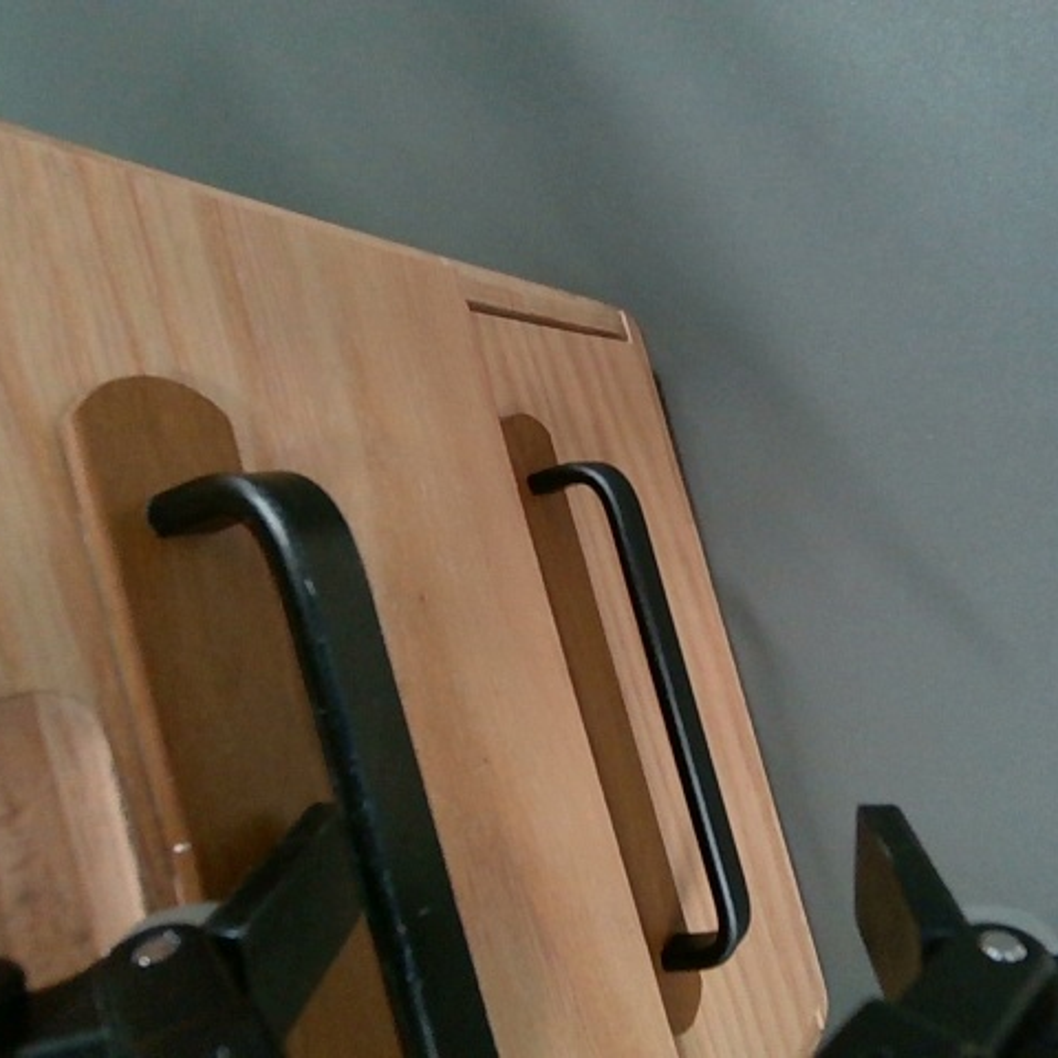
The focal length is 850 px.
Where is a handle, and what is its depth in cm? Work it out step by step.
Pixel: (289, 512)
Edge pixels: (225, 475), (486, 1017)
Apparent size = sqrt((486 - 225)^2 + (1017 - 475)^2) = 602 px
Physical size ≈ 10.3 cm
Distance from the camera = focal length * physical size / apparent size = 850 * 10.3 / 602 = 14.5 cm
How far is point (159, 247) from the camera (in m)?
0.169
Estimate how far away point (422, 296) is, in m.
0.236
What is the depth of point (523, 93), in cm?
41.5
